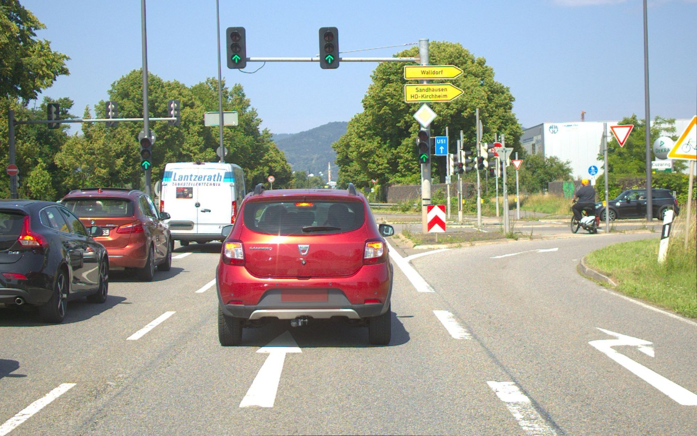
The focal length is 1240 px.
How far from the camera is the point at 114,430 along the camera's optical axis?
26.7ft

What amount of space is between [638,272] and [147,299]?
25.8 feet

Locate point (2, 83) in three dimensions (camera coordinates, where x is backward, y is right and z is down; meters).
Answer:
(-63.20, -17.47, -6.59)

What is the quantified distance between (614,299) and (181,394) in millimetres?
9357

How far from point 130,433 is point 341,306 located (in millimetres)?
4028

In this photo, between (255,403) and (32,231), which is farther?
(32,231)

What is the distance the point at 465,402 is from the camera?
29.5 feet

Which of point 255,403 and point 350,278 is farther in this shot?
point 350,278

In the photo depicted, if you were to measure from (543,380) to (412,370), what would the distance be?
47.4 inches

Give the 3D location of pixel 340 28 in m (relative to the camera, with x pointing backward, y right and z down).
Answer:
(-42.00, -0.19, -6.19)

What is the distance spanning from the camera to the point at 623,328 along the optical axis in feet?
45.9

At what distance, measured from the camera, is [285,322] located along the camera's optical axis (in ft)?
41.3

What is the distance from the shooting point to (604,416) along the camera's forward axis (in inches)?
333

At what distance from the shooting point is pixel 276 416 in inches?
332

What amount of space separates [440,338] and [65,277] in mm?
4313

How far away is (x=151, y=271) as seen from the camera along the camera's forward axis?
2120cm

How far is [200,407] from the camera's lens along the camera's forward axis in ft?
29.0

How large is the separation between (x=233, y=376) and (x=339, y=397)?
148 cm

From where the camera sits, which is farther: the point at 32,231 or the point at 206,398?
the point at 32,231

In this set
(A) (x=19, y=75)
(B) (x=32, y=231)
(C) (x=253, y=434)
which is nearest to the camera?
(C) (x=253, y=434)

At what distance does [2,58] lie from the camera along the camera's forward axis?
59.7m

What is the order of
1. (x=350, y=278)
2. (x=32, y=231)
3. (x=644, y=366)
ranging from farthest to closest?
(x=32, y=231), (x=350, y=278), (x=644, y=366)

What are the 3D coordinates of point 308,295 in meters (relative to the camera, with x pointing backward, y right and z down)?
(-11.86, -0.36, 0.77)
